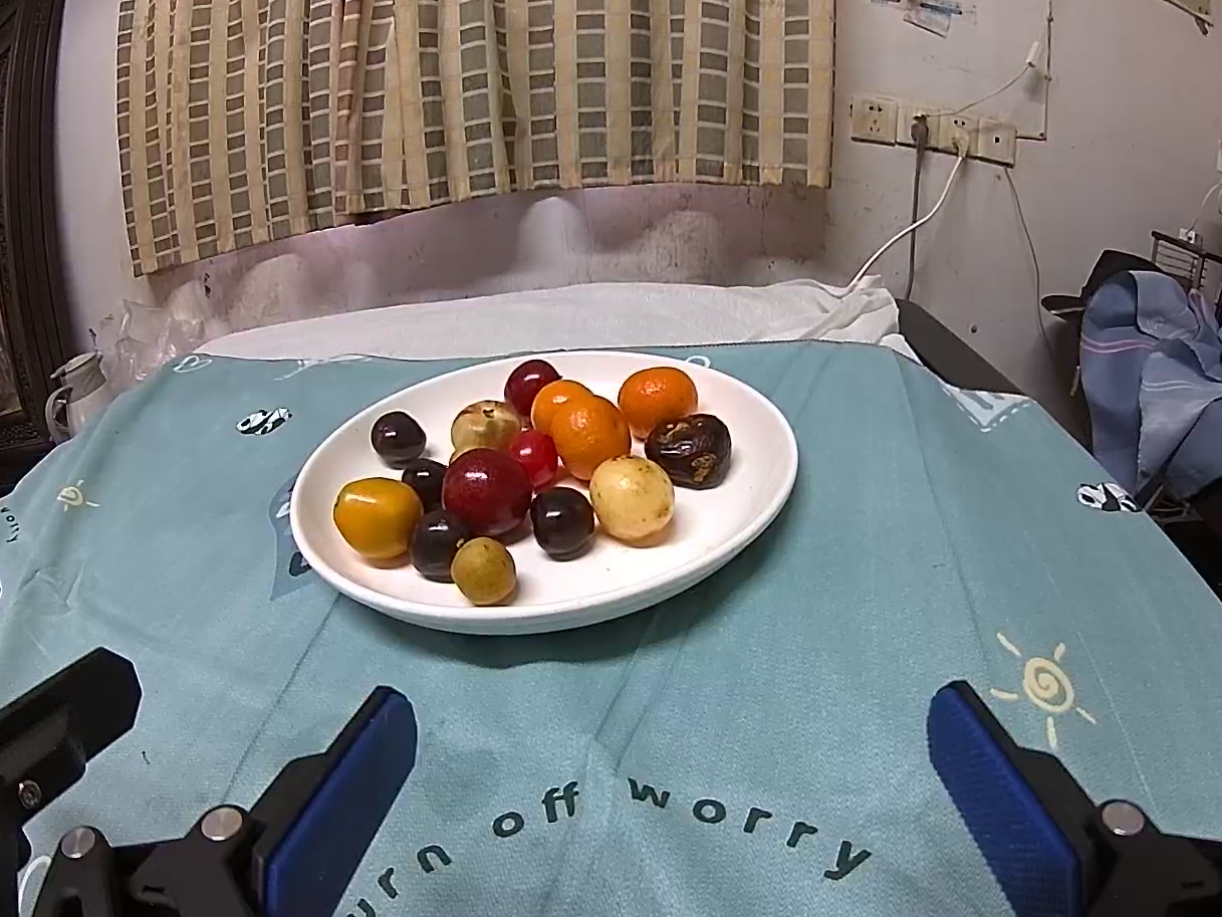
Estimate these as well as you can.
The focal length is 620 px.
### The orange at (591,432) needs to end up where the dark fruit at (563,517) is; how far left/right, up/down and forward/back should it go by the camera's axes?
0.2 inches to the left; 1.7 inches down; 1.6 inches back

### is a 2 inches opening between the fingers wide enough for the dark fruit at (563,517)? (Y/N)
Y

